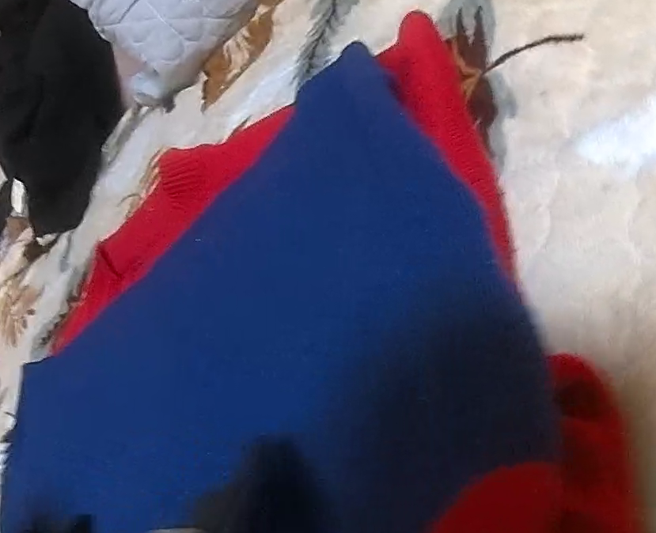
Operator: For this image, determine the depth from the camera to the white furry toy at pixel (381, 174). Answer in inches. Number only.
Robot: can't see any white furry toy
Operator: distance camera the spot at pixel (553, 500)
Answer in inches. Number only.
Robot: 2.7
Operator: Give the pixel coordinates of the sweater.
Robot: (292, 300)
